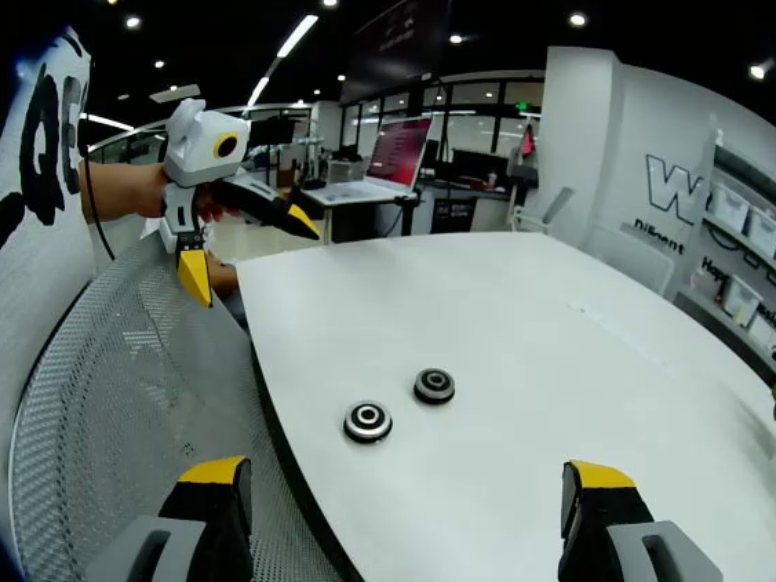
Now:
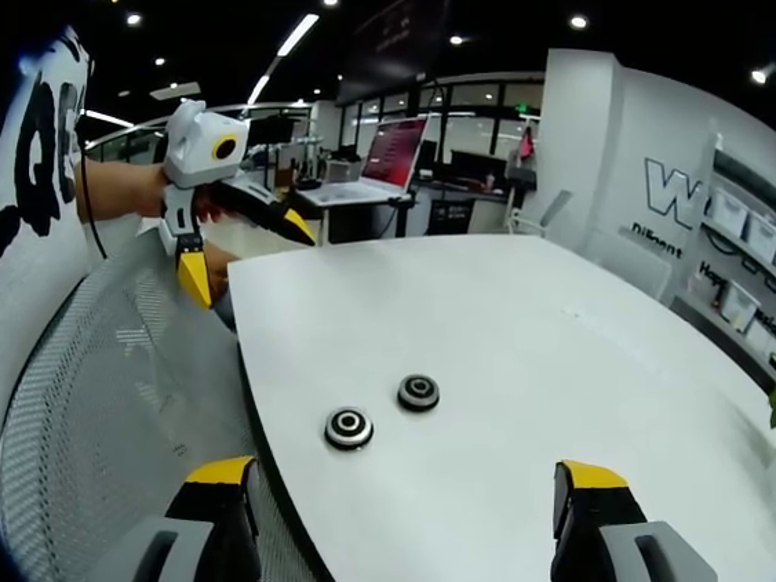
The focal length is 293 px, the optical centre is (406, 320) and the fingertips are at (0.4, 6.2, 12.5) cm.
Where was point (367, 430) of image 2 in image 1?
[386, 424]
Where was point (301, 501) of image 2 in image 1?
[321, 495]
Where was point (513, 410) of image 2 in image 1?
[525, 404]
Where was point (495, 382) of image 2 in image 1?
[507, 376]
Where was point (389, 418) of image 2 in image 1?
[407, 411]
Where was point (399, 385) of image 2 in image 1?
[415, 379]
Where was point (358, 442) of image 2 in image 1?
[377, 435]
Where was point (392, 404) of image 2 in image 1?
[409, 398]
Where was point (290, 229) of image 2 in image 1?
[294, 225]
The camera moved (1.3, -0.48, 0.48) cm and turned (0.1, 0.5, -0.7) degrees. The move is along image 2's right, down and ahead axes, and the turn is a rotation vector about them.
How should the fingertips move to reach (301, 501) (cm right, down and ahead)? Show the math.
Same point in image 1: (321, 495)
Lens distortion: too large to triangulate
Depth by eye ≈ 19.0 cm
Right of the camera ≈ -8.4 cm
Down from the camera ≈ 14.4 cm
From the fingertips = (right, down, depth) - fingertips = (-8.4, 14.4, 19.0) - (0.4, 6.2, 12.5) = (-8.8, 8.2, 6.5) cm
Would the fingertips close on that exact spot? no
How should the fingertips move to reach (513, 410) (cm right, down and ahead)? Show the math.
Same point in image 1: (525, 404)
Lens distortion: small
Corrected for the turn = (525, 404) rotated by (-0.1, -0.5, 0.7) degrees = (521, 406)
Shift in x = 521 - 513 = 8 px, too small to triangulate
Depth by eye ≈ 30.8 cm
Right of the camera ≈ 12.2 cm
Down from the camera ≈ 10.3 cm
From the fingertips = (right, down, depth) - fingertips = (12.2, 10.3, 30.8) - (0.4, 6.2, 12.5) = (11.8, 4.1, 18.3) cm
Would the fingertips close on that exact spot? no
